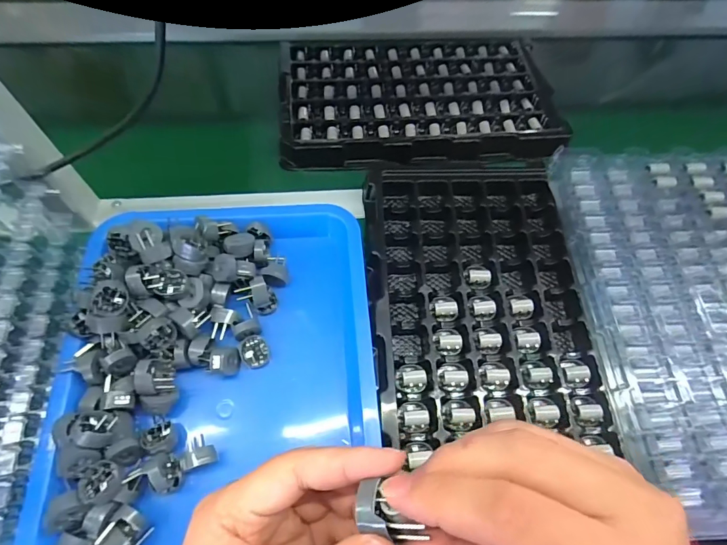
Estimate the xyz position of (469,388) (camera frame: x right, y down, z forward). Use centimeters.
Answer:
(9.4, 10.3, 36.5)

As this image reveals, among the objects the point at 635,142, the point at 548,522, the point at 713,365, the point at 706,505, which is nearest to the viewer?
the point at 548,522

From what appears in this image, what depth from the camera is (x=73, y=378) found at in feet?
1.114

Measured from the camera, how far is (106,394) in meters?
0.337

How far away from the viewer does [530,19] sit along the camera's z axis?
153.3 cm

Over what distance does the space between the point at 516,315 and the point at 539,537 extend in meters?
0.281

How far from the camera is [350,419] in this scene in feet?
1.173

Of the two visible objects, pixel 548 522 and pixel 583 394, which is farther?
pixel 583 394

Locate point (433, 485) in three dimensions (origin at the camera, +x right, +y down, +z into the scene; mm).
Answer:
(27, 82, 158)

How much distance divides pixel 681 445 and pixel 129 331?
0.469 meters

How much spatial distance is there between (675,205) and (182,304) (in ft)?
1.665

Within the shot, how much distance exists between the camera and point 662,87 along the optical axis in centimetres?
126.5

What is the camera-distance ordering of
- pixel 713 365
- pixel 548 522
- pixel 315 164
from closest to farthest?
pixel 548 522 → pixel 713 365 → pixel 315 164

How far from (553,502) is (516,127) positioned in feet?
1.580

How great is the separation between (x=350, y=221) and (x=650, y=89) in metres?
1.381

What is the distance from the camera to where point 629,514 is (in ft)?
0.470

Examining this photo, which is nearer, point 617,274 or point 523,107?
point 617,274

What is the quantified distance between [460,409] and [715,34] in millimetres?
1362

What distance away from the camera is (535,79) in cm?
55.7

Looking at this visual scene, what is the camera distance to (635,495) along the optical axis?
15.0cm

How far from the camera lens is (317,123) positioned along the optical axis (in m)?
0.511

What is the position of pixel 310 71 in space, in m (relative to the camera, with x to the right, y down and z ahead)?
(-0.071, -0.272, 0.555)

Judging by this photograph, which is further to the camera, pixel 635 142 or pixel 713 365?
pixel 635 142
